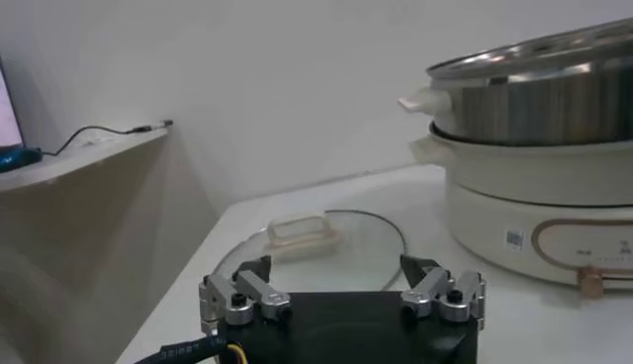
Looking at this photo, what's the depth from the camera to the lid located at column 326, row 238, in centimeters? around 45.9 centimeters
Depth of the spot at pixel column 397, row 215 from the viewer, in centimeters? around 53.9 centimeters
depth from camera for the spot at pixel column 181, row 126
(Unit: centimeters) around 73.8 centimeters
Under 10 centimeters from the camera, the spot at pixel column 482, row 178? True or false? false
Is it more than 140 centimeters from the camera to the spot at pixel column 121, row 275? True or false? false
